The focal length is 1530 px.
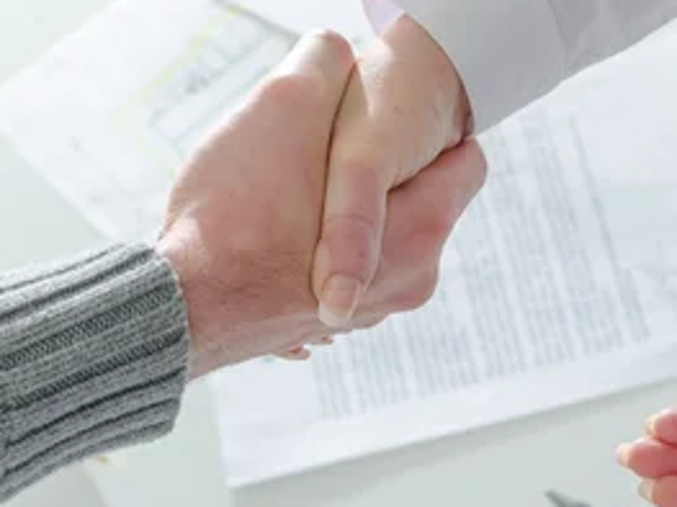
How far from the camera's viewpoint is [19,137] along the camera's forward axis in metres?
1.04

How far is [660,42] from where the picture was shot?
1.00 m

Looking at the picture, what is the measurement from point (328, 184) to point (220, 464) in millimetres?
179

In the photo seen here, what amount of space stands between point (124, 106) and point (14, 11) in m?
0.12

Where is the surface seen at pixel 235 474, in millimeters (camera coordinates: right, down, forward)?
(-60, 129, 904)

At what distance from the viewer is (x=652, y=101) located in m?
0.98

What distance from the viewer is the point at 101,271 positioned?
0.82m

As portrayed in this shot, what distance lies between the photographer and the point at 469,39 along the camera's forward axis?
2.86 ft

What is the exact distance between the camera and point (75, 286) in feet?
2.66

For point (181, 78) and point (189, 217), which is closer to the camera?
point (189, 217)

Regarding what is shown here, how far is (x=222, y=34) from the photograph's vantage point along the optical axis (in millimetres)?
1054

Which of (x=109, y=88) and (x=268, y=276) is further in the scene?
(x=109, y=88)

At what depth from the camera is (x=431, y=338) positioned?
922 mm

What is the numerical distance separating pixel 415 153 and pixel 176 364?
18 cm

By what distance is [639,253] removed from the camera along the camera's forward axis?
0.92 metres

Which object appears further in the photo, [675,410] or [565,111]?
[565,111]

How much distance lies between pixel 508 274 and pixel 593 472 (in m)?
0.13

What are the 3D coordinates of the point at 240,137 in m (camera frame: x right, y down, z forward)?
(-0.06, -0.07, 0.88)

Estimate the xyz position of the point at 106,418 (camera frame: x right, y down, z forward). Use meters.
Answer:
(-0.12, 0.09, 0.80)

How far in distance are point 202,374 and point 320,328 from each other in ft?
0.24

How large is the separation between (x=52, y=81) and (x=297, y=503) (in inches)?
14.1
